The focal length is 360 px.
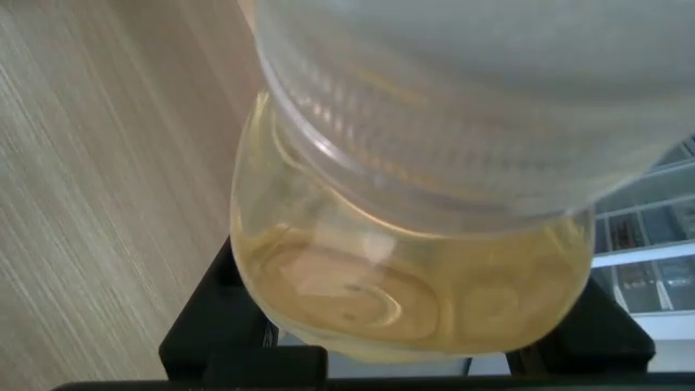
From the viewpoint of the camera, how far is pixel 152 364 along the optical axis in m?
0.356

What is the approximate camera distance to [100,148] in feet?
1.238

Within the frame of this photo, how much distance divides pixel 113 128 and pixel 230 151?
14.7 centimetres

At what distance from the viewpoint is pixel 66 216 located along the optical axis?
33.8 centimetres

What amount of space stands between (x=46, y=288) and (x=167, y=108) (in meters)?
0.241

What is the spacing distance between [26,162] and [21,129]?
32 millimetres

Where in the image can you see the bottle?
(424, 239)

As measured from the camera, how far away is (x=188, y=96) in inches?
18.79

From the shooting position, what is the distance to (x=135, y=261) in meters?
0.372

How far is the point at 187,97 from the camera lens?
1.559ft

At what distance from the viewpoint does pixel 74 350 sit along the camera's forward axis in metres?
0.316

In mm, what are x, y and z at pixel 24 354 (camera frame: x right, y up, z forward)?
(-268, -133, 292)

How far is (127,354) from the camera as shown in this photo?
0.344m

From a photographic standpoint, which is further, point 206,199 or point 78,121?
point 206,199

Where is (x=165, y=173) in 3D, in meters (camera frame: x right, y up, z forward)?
(-0.217, 0.026, 0.423)

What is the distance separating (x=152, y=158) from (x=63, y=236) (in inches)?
4.89

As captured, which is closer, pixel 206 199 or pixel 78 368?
pixel 78 368
